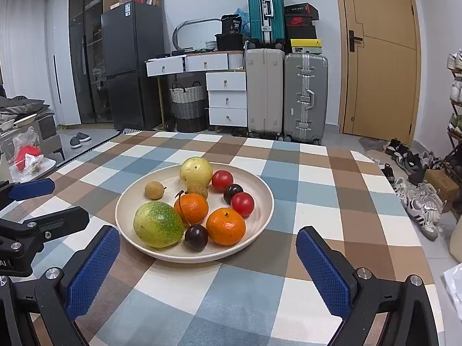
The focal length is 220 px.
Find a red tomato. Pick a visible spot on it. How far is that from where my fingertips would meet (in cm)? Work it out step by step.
Where the fingertips would meet: pixel (210, 227), depth ≈ 12.9 cm
Red tomato: pixel (242, 202), depth ≈ 27.4 cm
Ahead = object depth - fingertip depth = 27.4 - 12.9 = 14.5 cm
Right of the fingertips ≈ 4.2 cm
Down from the fingertips ≈ 0.7 cm
Distance = √(ahead² + right² + down²) = √(14.5² + 4.2² + 0.7²) = 15.1 cm
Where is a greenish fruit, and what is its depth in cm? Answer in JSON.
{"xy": [158, 225], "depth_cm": 21.8}
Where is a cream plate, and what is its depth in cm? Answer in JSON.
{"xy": [132, 199], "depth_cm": 31.1}
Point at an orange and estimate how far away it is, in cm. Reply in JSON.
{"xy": [224, 224], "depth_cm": 22.9}
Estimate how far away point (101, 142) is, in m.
2.271
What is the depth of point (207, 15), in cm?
220.8
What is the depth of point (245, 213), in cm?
27.4
